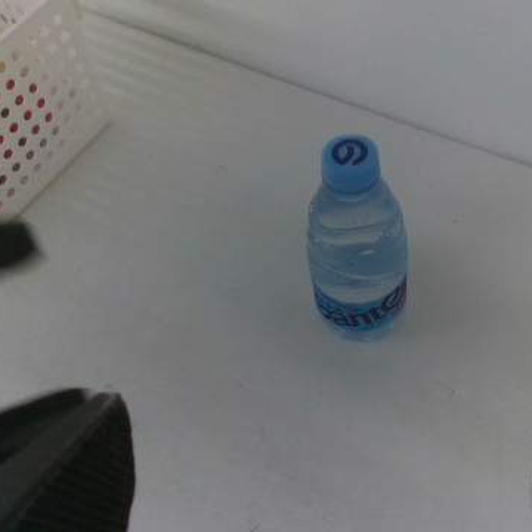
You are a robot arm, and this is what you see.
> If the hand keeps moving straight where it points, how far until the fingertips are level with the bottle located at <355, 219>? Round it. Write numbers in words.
Twenty-five centimetres
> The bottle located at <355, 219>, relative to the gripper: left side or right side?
Right
